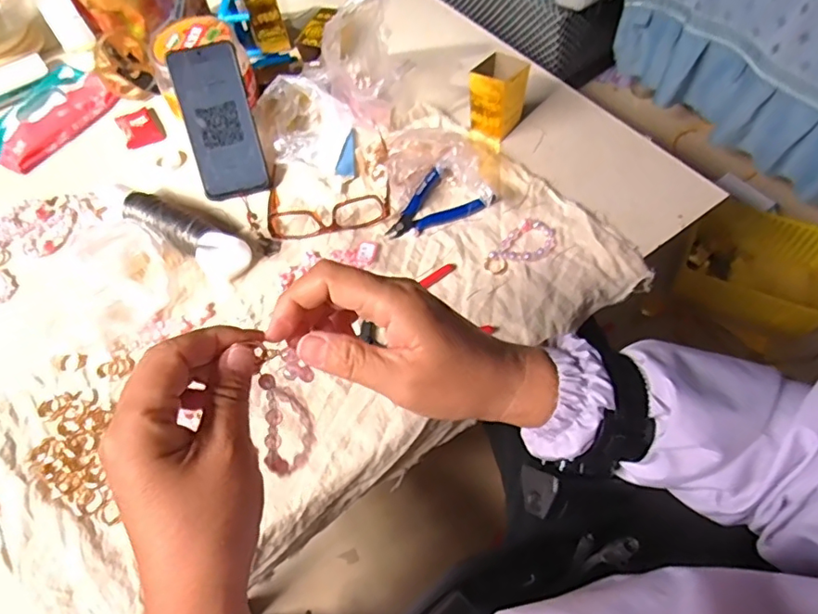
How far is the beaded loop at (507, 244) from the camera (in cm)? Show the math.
Opposite edges: (492, 274), (549, 226)
True span: about 7.5 cm
Span in the image = sqrt((549 - 492)^2 + (274 - 226)^2) = 75 px
Focal length: about 550 px
Distance from the camera = focal length * true span / span in the image = 550 * 7.5 / 75 = 55.0 cm
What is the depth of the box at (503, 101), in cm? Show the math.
Opposite edges: (499, 52), (499, 140)
True span: about 10.2 cm
Span in the image = 140 - 52 = 88 px
Distance from the camera = focal length * true span / span in the image = 550 * 10.2 / 88 = 63.8 cm
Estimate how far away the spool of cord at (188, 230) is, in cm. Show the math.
Opposite edges: (123, 204), (250, 268)
True span: about 15.0 cm
Span in the image = sqrt((250 - 123)^2 + (268 - 204)^2) = 142 px
Distance from the camera = focal length * true span / span in the image = 550 * 15.0 / 142 = 58.1 cm
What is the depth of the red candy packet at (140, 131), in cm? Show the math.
Opposite edges: (126, 145), (164, 130)
True span: about 5.2 cm
Span in the image = sqrt((164 - 126)^2 + (145 - 130)^2) = 41 px
Distance from the camera = focal length * true span / span in the image = 550 * 5.2 / 41 = 69.8 cm
